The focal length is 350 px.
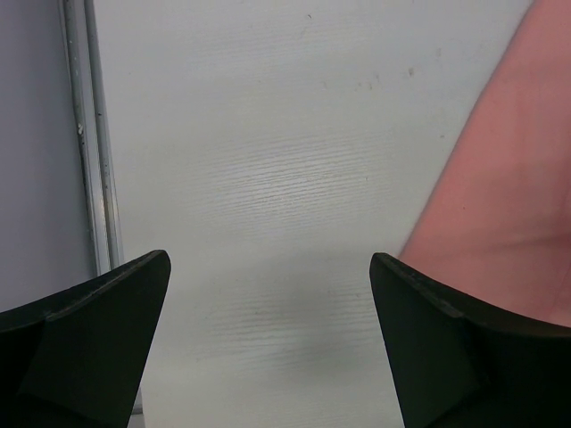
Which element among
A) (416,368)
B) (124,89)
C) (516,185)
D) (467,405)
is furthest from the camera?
(124,89)

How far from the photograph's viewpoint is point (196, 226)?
1.003 feet

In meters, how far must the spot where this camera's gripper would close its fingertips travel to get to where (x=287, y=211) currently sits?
0.15

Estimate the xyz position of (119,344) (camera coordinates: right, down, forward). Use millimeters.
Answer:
(-49, 38, 105)

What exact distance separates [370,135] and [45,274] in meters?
0.31

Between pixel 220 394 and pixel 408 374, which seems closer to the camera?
pixel 408 374

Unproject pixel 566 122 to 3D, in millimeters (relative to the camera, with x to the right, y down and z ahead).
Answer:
(241, -82, 292)

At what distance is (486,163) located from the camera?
0.965 ft

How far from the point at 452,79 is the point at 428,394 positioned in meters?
0.29

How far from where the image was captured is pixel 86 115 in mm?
337

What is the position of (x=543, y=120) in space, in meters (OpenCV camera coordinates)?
(0.223, -0.084, 0.293)

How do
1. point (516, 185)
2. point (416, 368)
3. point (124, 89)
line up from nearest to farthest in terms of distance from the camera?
point (416, 368), point (516, 185), point (124, 89)

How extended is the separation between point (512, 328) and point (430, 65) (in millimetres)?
289

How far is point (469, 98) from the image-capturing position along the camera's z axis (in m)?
0.30

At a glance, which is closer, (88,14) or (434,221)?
(434,221)

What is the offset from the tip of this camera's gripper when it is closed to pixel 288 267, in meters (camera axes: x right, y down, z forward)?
(0.011, 0.025, 0.151)

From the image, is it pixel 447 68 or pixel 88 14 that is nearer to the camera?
pixel 447 68

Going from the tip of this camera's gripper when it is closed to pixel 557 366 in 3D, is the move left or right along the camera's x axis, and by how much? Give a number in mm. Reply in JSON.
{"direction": "right", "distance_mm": 48}

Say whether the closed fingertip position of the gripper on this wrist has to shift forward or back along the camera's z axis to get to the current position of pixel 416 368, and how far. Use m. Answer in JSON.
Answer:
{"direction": "back", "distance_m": 0.047}

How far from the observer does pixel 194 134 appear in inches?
12.14

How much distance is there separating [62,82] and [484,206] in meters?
0.41

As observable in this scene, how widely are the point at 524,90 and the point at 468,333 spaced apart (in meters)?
0.31

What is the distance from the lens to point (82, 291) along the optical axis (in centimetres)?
9.6

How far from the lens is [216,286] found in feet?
0.99

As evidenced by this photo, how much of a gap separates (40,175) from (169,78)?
14.3cm

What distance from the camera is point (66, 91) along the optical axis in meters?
0.34

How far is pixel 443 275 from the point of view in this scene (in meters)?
0.29
